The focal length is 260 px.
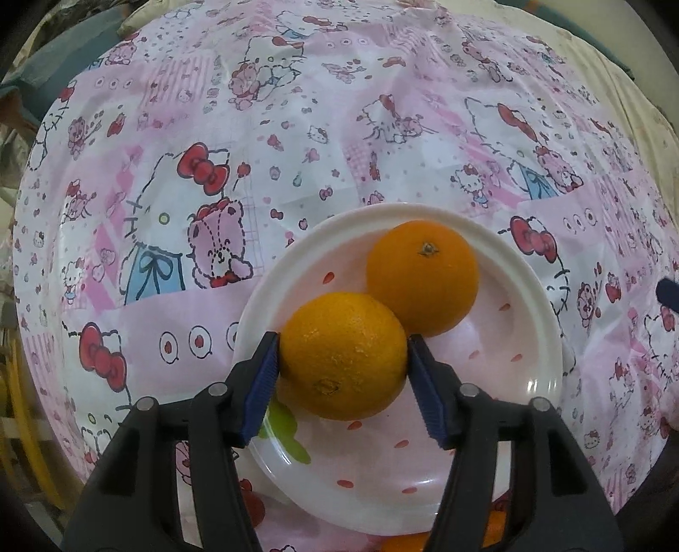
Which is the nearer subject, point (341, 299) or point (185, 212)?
point (341, 299)

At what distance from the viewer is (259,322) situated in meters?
0.131

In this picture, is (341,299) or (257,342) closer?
(341,299)

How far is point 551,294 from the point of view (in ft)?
0.489

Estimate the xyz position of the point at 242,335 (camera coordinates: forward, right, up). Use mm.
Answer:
(126, -51, -32)

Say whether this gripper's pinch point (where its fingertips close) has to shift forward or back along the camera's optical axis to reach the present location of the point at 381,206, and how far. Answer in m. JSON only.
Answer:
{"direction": "forward", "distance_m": 0.022}

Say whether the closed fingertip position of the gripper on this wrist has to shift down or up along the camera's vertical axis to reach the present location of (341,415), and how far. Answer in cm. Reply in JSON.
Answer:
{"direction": "down", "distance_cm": 2.7}

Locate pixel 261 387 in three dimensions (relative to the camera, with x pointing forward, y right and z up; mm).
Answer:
(83, -28, -40)

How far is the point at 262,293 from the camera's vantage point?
135 mm

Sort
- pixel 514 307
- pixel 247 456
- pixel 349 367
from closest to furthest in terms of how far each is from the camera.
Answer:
pixel 349 367, pixel 247 456, pixel 514 307

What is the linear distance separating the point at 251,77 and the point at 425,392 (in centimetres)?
31.5

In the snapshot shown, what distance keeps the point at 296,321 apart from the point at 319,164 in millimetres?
116

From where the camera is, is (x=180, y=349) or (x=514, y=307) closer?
(x=180, y=349)

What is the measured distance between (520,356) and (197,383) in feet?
0.666

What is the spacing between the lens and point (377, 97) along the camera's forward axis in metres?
0.198

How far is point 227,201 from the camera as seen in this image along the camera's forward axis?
161mm

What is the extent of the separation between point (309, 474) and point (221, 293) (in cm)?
11.4

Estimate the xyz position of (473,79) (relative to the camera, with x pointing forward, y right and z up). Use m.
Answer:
(0.228, 0.165, 0.242)

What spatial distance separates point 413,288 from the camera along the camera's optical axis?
11.8 centimetres

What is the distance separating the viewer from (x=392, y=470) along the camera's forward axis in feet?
0.389

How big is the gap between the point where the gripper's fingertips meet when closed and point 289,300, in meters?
0.036

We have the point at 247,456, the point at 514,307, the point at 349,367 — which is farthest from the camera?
the point at 514,307

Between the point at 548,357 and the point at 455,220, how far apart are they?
112 millimetres

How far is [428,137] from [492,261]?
12.0 centimetres

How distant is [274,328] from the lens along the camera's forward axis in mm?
135

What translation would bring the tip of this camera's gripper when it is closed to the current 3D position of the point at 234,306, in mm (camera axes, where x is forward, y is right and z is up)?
(12, -61, 15)

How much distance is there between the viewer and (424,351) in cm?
10.0
